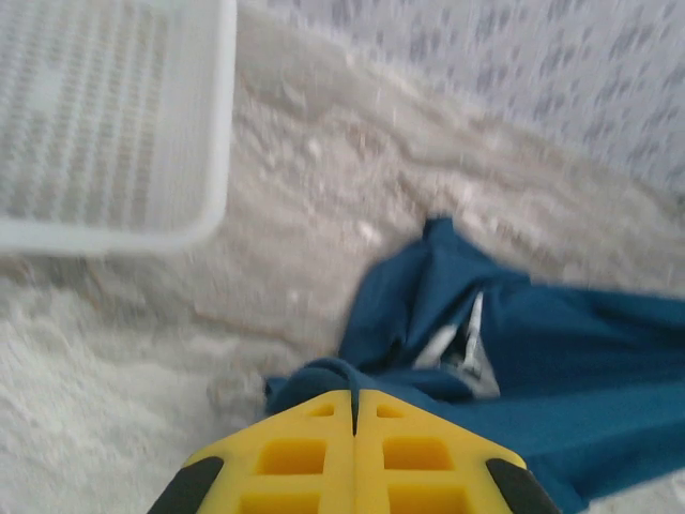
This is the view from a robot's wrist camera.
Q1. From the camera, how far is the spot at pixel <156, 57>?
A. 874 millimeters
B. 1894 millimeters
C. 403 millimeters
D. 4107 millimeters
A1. C. 403 millimeters

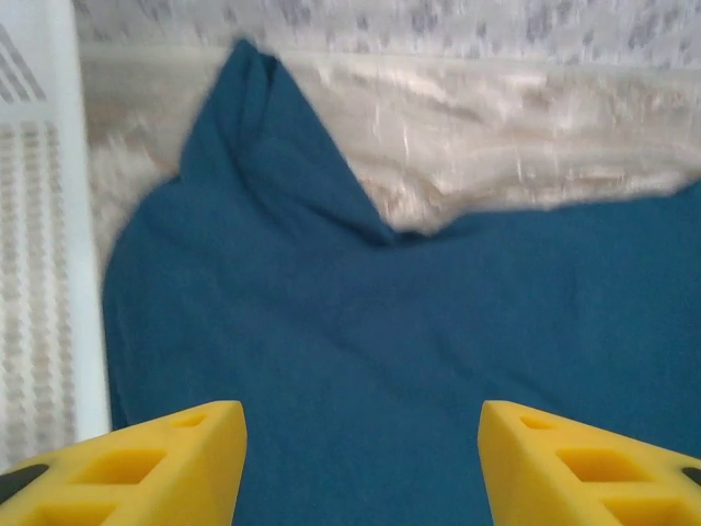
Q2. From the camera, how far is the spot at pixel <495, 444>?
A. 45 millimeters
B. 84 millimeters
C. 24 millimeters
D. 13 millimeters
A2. B. 84 millimeters

